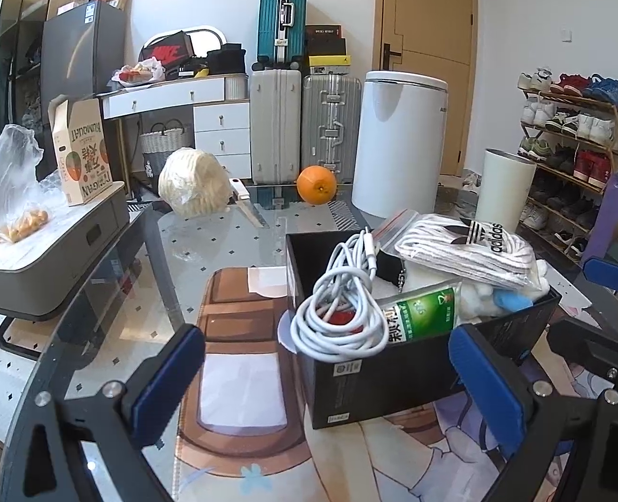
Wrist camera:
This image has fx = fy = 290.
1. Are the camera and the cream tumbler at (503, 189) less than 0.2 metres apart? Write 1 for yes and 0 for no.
0
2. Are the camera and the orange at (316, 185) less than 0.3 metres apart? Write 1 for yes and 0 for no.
0
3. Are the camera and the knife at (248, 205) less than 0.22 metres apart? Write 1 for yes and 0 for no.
0
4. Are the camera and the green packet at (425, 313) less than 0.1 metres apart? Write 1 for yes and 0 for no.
0
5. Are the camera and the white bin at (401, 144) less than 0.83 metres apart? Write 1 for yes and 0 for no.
1
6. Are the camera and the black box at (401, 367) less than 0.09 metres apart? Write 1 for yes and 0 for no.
0
